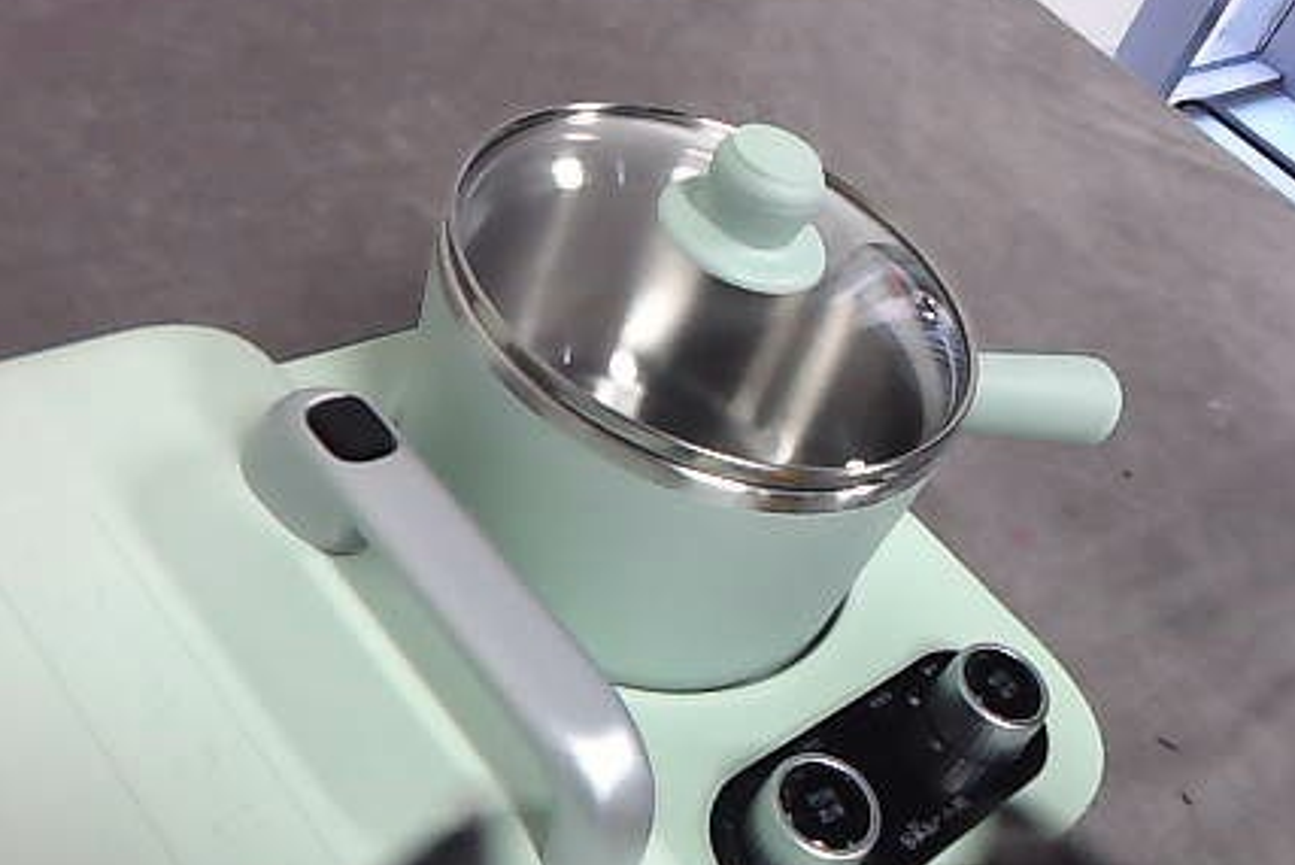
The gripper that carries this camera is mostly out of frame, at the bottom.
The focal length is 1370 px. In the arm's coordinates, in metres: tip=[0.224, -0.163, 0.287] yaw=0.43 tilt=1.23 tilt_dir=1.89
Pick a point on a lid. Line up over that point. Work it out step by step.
Lid: at (765, 207)
Going straight down, the gripper lands: below the image
Offset right in the image ≈ 0.027 m
Offset up in the image ≈ 0.253 m
Image right, in the arm's axes = (cos(yaw), sin(yaw)) = (cos(0.43), sin(0.43)) = (0.909, 0.417)
Image up, in the arm's axes = (-sin(yaw), cos(yaw)) = (-0.417, 0.909)
Move = offset right × image right + offset up × image up = 0.027 × (0.909, 0.417) + 0.253 × (-0.417, 0.909) = (-0.081, 0.241) m
New position = tip + move = (0.224, -0.163) + (-0.081, 0.241) = (0.143, 0.078) m
Length of the move = √((-0.081)² + 0.241²) = 0.254 m
Lined up before moving (within 0.02 m)? 0.254 ≥ 0.02, so no
